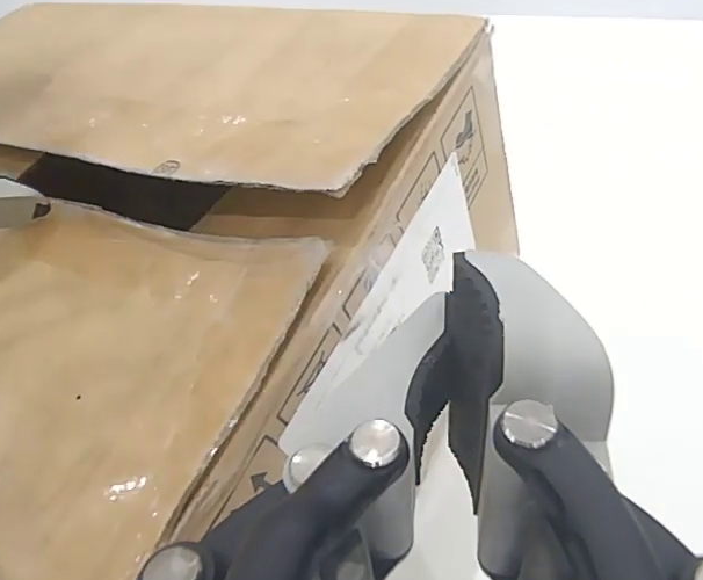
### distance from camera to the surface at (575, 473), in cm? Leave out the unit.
7.5

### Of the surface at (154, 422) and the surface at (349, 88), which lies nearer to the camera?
surface at (154, 422)

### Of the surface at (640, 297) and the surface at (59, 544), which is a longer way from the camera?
surface at (640, 297)

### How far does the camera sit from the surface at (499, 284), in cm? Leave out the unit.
10.7

